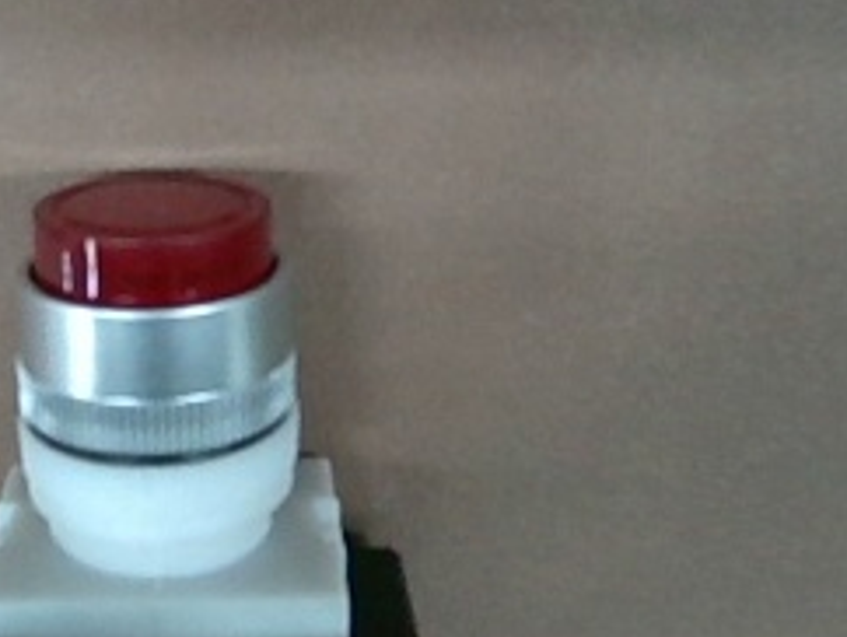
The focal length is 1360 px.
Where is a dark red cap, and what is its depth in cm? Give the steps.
Position in the image: (124, 239)
Edge pixels: (36, 239), (271, 239)
Size in the image = 271 − 36 = 235 px
Actual size ≈ 2.3 cm
Distance = focal length × actual size ÷ size in the image = 1360 × 2.3 ÷ 235 = 13.3 cm
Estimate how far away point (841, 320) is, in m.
0.15
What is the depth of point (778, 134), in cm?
14.7
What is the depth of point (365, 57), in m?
0.14
